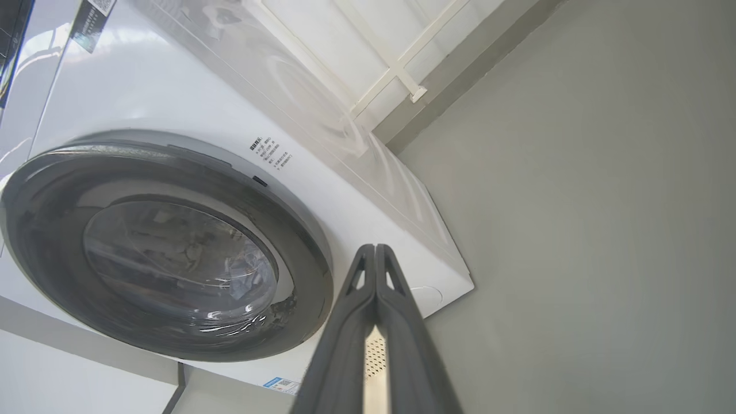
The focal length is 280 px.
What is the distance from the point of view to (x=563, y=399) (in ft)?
1.284

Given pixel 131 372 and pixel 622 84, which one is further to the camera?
pixel 131 372

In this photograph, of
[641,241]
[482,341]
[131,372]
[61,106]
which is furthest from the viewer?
[131,372]

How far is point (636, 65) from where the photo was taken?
58.9 centimetres

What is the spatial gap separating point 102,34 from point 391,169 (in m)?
0.528

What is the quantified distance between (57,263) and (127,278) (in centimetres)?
10.6

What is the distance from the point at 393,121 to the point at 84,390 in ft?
6.754

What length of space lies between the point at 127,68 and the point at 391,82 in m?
1.135

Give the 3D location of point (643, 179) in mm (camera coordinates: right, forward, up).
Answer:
(472, 462, 84)

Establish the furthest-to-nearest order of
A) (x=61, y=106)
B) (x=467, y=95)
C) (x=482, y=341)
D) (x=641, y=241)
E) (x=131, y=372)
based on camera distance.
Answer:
(x=131, y=372) → (x=467, y=95) → (x=482, y=341) → (x=641, y=241) → (x=61, y=106)

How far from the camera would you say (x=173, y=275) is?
0.524 meters

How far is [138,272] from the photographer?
1.647 feet

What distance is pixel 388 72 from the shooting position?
118.8cm

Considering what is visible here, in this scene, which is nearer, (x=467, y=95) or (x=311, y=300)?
(x=311, y=300)

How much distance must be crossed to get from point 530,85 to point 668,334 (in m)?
0.756

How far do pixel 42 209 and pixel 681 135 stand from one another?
0.952m

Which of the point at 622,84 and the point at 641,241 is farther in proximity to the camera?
the point at 622,84

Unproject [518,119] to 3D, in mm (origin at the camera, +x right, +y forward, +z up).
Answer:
(432, 793, 311)

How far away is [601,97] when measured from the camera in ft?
2.030

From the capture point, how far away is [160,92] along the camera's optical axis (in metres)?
0.311

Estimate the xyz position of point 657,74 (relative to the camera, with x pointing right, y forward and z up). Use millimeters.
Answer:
(595, 541, 315)

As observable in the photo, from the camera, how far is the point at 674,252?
1.252ft

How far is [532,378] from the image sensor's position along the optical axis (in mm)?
435
